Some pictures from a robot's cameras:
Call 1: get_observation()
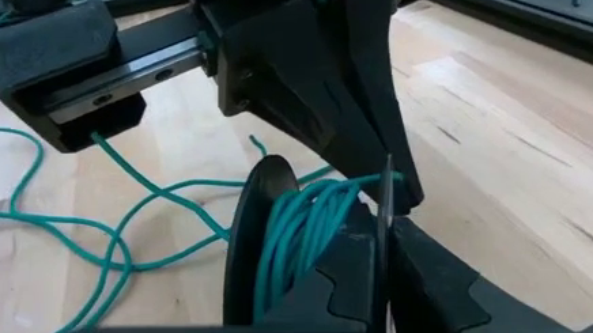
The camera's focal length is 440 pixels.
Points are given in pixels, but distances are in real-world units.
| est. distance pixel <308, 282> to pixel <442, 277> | 2.2 cm |
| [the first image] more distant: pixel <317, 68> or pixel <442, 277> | pixel <317, 68> |
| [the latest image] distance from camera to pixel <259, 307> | 10.9 cm |
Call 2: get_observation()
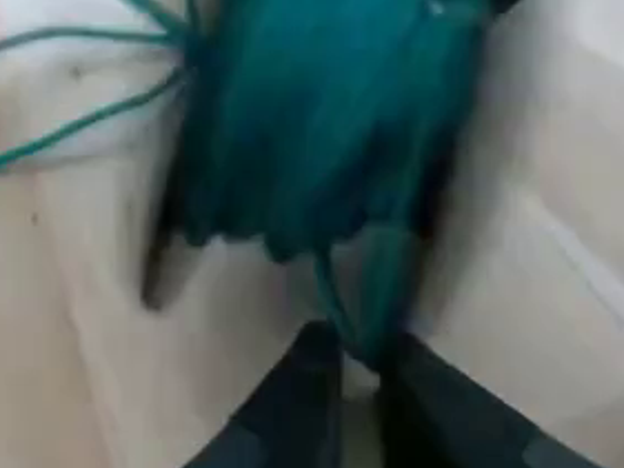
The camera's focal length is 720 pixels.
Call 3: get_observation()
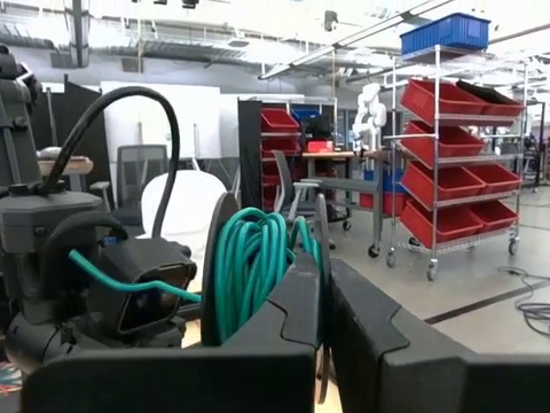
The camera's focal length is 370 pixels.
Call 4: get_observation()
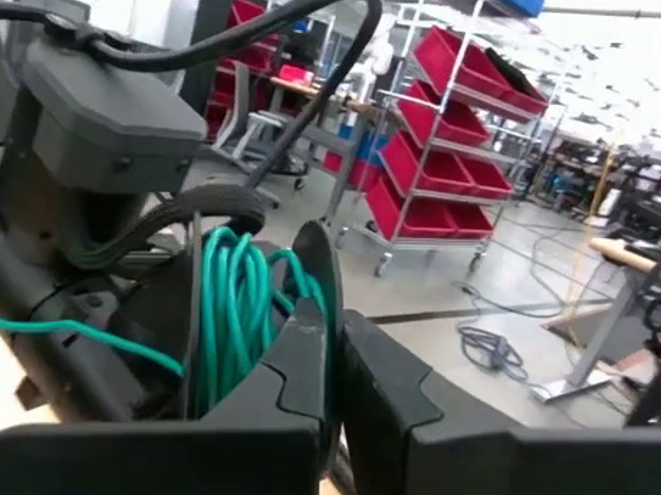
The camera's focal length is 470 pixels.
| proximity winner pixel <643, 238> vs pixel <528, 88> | pixel <643, 238> |
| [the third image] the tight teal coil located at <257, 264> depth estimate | 11.2 cm |
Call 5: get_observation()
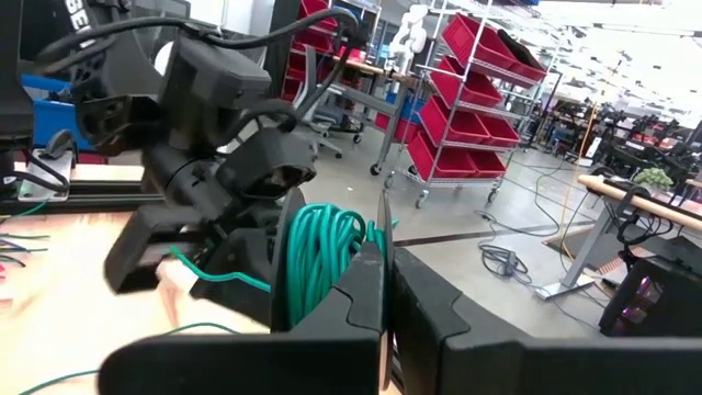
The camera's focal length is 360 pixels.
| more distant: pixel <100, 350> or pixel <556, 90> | pixel <556, 90> |
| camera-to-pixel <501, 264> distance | 247.6 cm |
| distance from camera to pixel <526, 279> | 237.1 cm |
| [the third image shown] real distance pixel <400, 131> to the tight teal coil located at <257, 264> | 342.0 cm |
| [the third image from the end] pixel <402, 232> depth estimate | 349.0 cm |
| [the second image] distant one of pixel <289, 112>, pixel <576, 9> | pixel <576, 9> |
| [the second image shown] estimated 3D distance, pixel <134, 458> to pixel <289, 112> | 5.5 cm |
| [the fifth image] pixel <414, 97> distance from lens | 325.0 cm |
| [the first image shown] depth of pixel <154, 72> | 16.1 cm |
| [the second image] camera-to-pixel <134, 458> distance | 10.5 cm |
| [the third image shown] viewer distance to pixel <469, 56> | 313.8 cm |
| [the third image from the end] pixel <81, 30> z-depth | 466.8 cm |
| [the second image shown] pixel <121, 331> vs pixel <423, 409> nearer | pixel <423, 409> |
